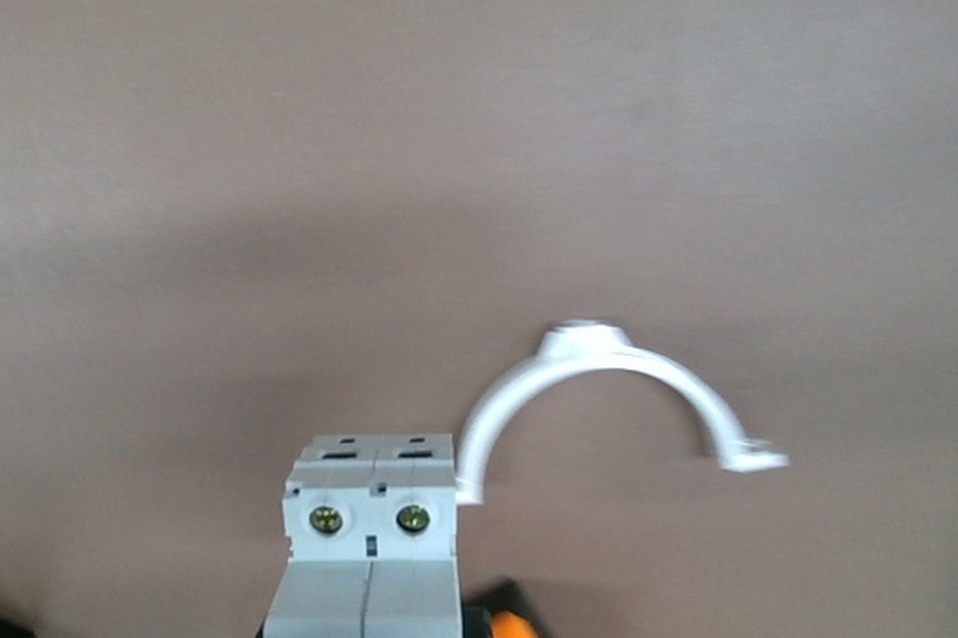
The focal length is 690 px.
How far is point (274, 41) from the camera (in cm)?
27.8
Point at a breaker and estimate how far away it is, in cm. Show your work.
Pixel: (372, 626)
Edge pixels: (263, 627), (462, 627)
Span in pixels = 462 - 263 = 199 px
Physical span ≈ 3.6 cm
Distance from the camera = focal length × physical span / span in pixels = 690 × 3.6 / 199 = 12.5 cm
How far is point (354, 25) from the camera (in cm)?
27.4
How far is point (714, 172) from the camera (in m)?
0.280
